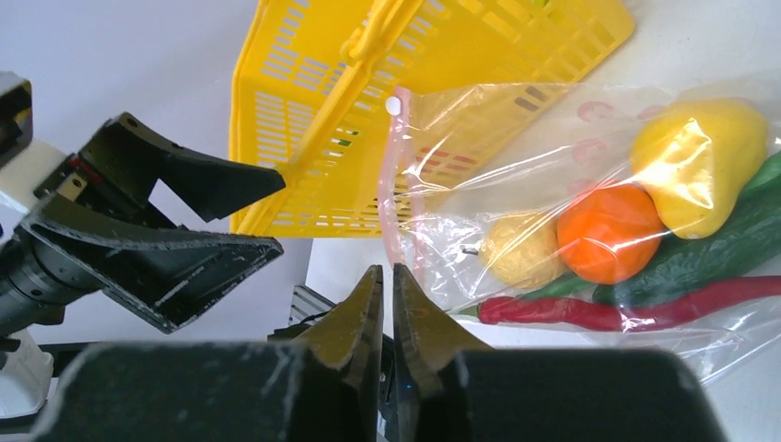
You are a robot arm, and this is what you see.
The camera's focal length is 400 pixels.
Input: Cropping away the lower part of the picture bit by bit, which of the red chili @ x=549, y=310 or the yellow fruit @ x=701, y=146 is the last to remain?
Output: the yellow fruit
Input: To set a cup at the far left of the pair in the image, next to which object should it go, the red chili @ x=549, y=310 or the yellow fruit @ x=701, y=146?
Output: the red chili
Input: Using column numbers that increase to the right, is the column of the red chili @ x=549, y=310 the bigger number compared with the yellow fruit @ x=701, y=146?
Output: no
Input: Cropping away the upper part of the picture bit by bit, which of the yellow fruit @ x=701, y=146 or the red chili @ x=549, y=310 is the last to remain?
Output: the red chili
